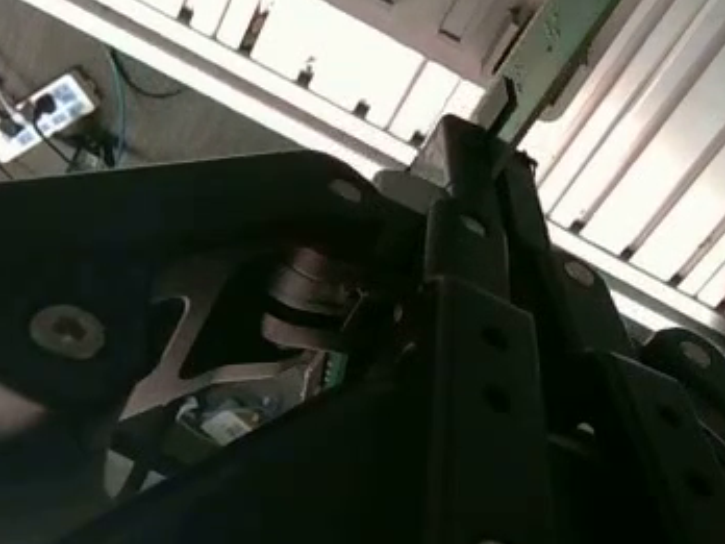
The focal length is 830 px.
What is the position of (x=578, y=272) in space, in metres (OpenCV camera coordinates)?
(0.034, 0.000, 0.129)

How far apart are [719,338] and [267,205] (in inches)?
20.86

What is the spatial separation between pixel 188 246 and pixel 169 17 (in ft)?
1.450

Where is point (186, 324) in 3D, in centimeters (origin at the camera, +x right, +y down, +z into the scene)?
(-2.1, 0.6, 10.3)

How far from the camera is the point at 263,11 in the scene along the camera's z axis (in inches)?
19.45

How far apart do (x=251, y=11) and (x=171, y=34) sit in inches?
2.10

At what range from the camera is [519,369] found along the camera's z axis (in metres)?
0.092

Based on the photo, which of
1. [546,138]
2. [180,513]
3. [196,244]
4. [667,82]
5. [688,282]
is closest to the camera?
[180,513]

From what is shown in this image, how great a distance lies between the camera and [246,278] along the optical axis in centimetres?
11.0

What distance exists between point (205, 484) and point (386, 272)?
5.3 cm

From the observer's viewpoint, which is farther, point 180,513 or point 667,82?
point 667,82

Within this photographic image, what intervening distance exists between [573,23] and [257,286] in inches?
3.45

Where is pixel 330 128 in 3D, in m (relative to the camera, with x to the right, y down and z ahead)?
(-0.020, -0.092, 0.527)

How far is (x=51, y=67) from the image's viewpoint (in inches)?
58.00

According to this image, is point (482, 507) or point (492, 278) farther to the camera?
point (492, 278)

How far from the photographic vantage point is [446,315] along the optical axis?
0.312ft

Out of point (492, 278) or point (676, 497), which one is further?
point (492, 278)

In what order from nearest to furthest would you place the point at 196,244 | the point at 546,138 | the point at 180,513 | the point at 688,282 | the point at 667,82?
the point at 180,513 < the point at 196,244 < the point at 667,82 < the point at 546,138 < the point at 688,282

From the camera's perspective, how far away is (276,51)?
1.641 ft

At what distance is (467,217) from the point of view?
12.6cm

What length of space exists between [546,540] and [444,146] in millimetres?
93

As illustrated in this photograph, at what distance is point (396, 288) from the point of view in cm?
12.0

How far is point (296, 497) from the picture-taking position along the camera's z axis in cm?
7.4
